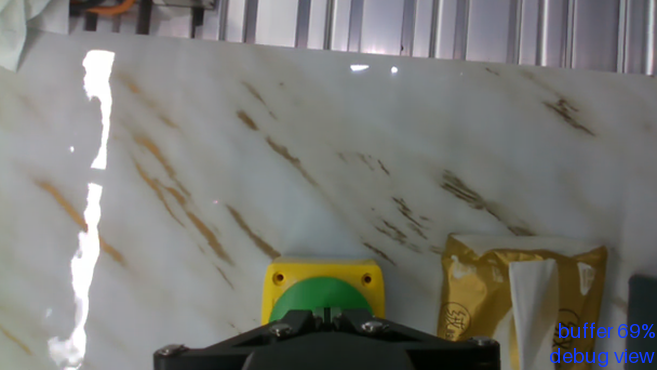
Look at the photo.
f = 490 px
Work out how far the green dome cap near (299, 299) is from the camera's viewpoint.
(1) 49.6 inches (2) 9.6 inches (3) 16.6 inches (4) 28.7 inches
2

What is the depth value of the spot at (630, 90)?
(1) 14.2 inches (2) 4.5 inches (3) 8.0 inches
1

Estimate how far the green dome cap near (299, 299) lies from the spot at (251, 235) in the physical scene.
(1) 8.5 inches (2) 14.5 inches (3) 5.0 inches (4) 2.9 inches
3

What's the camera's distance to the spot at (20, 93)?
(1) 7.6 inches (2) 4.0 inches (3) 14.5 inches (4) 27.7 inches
3

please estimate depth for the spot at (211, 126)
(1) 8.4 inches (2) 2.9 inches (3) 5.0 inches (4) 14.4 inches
4

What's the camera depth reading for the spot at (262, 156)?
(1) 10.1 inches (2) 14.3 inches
2

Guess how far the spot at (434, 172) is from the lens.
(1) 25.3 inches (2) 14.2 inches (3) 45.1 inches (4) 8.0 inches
2

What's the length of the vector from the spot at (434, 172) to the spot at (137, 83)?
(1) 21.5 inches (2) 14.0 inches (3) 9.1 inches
3

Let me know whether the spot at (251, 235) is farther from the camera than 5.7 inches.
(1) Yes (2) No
1

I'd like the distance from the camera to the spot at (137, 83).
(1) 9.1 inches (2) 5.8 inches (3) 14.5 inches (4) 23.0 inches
3

